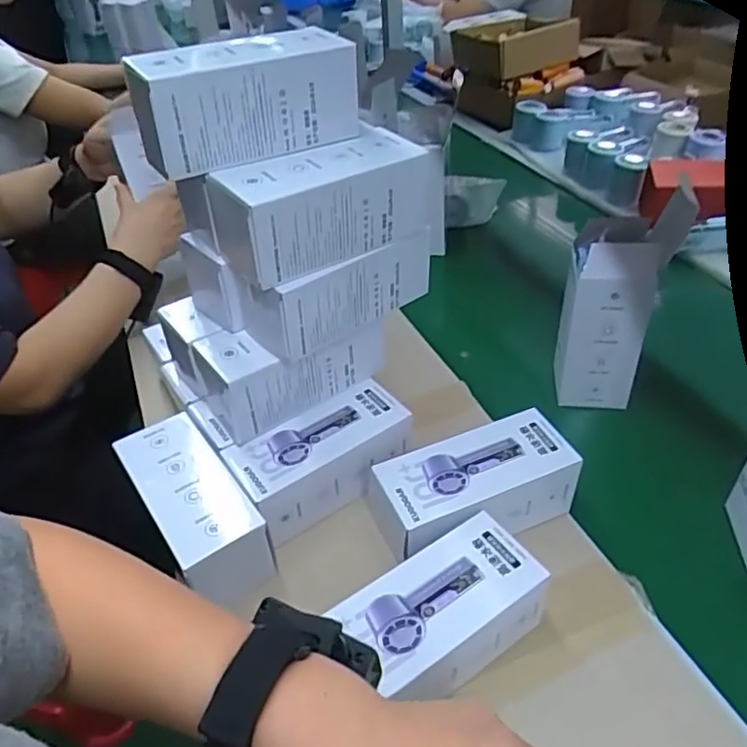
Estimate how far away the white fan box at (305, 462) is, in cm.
57.2
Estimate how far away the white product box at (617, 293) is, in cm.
61.2
